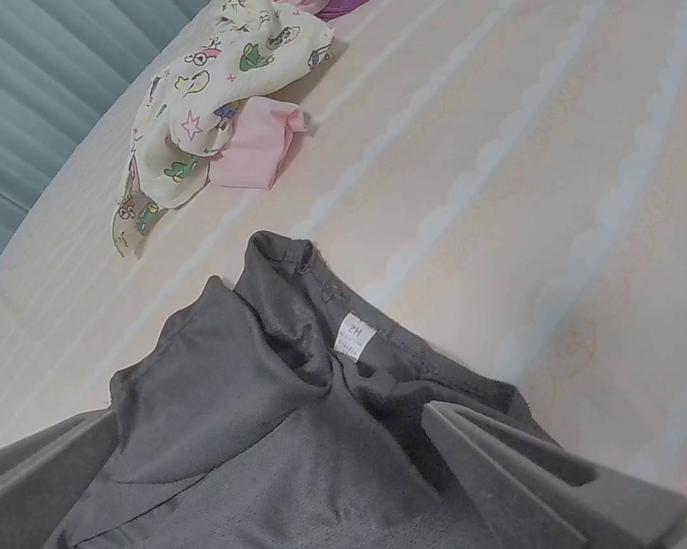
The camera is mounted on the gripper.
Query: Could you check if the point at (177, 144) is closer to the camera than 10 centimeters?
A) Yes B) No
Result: B
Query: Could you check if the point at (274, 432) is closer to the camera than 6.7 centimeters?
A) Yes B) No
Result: B
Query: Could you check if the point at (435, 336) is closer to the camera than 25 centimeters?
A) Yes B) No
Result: A
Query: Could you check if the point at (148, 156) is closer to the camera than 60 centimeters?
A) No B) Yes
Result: B
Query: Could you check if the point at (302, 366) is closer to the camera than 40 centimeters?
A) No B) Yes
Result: B
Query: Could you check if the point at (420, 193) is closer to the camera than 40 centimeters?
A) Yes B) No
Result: A
